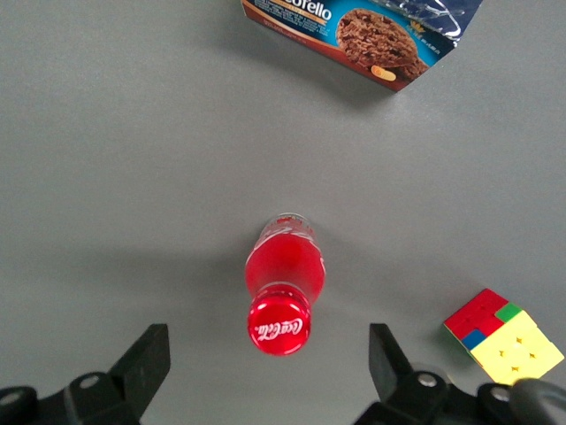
Prompt: Does the cookie box located at (390, 40) appear somewhere other than right of the photo's centre?
Response: no

Prompt: With the gripper at the image centre, which of its sides is less likely to bump the cookie box located at (390, 40), left or right?
Response: left

